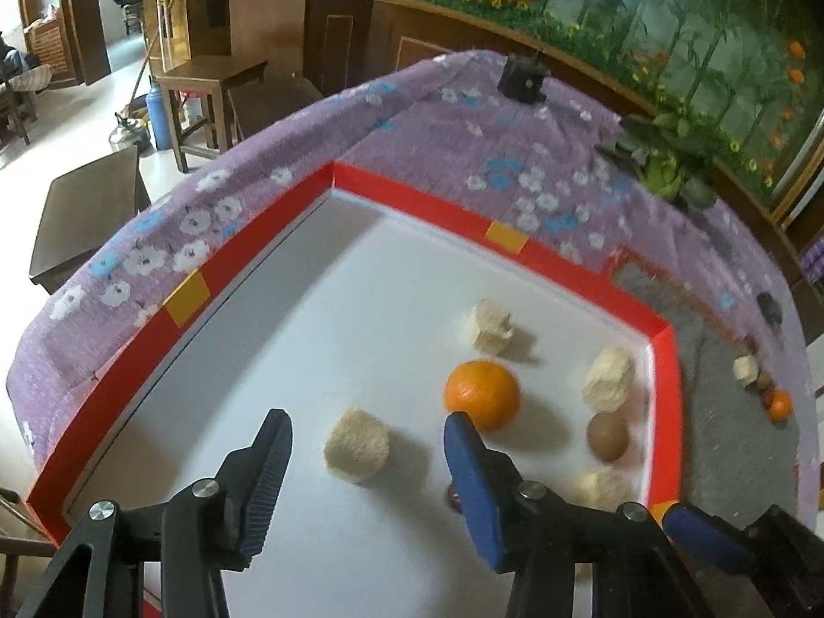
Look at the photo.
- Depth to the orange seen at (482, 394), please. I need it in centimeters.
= 13.8
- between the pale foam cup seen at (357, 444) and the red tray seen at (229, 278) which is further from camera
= red tray
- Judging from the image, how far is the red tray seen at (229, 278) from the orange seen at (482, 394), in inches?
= 5.3
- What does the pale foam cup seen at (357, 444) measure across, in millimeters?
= 24
